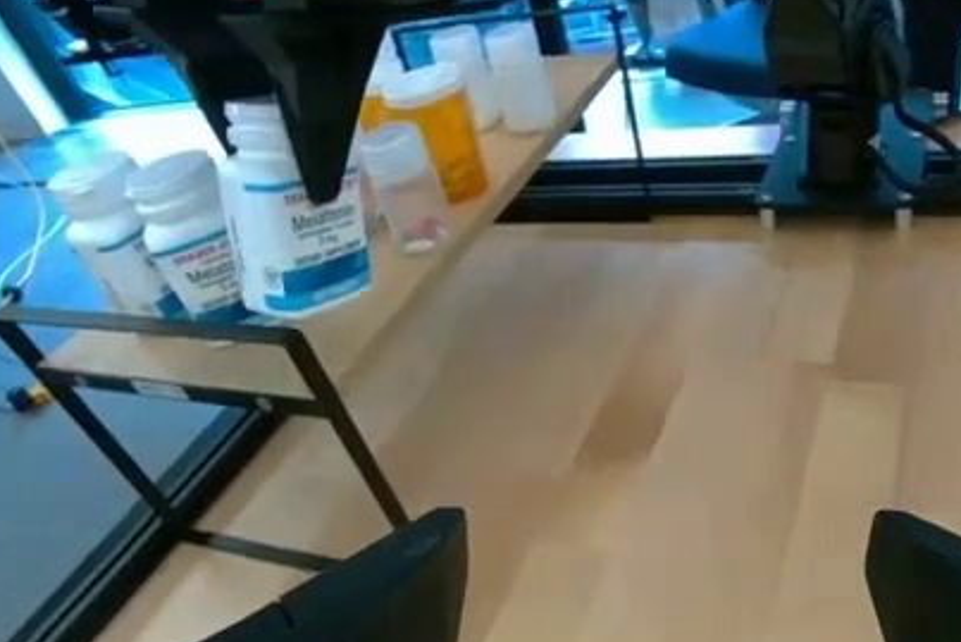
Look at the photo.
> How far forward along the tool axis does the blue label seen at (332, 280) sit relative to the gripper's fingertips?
Around 235 mm.
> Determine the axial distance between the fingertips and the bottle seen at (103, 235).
Around 280 mm.
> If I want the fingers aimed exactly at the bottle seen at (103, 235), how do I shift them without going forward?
Left 249 mm / up 14 mm.
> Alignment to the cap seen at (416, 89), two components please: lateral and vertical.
Left 108 mm / up 82 mm.
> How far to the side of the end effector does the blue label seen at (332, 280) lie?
Left 124 mm.
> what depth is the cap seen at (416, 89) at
Around 412 mm.
